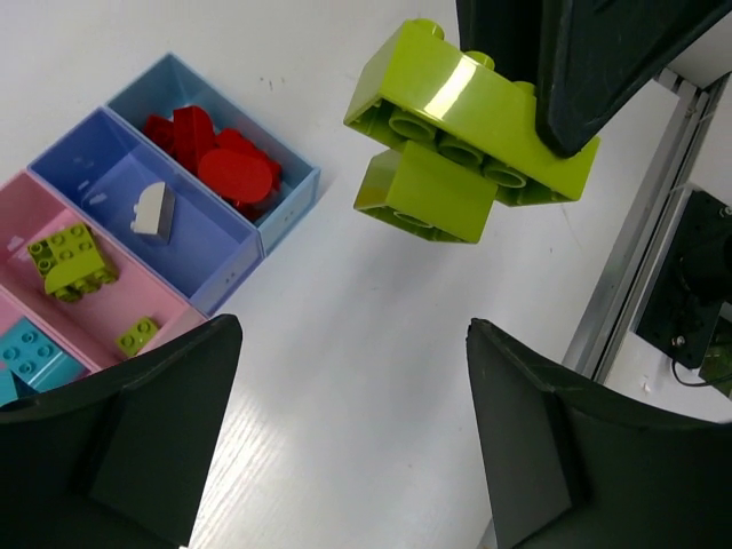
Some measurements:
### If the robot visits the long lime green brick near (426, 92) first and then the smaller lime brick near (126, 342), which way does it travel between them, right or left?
left

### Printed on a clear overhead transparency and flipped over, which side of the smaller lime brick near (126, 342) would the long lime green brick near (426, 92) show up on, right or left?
left

